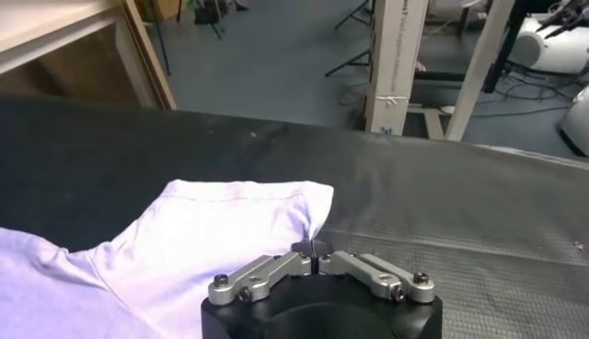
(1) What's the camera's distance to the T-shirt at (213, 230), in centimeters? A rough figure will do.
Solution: 25
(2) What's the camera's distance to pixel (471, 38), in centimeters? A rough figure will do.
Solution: 258
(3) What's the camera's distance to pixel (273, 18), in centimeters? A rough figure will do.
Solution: 327
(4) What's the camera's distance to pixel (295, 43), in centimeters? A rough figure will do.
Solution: 271
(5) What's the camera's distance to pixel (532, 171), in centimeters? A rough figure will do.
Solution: 27
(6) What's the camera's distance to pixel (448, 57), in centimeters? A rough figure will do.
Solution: 233
